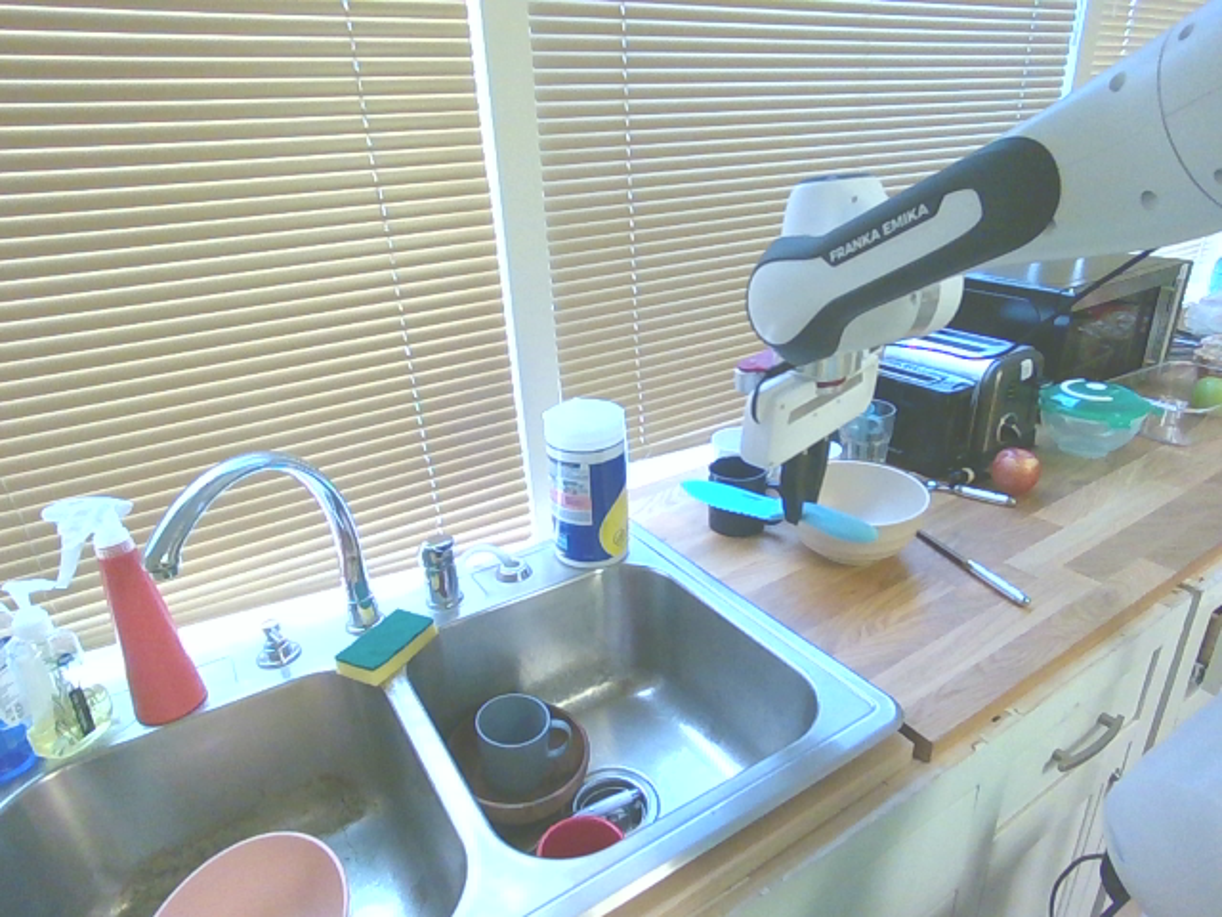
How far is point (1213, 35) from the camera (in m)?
0.348
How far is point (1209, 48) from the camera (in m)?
0.349
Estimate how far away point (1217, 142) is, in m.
0.355
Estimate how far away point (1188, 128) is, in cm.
36.1
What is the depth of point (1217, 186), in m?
0.369
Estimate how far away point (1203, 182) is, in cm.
37.0
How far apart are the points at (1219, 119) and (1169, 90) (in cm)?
2.8
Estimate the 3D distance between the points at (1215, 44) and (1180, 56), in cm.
1.5
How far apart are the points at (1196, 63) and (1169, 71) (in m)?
0.012
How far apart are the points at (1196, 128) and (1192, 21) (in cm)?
5.3
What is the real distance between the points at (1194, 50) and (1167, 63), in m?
0.012
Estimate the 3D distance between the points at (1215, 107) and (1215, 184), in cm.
3.8
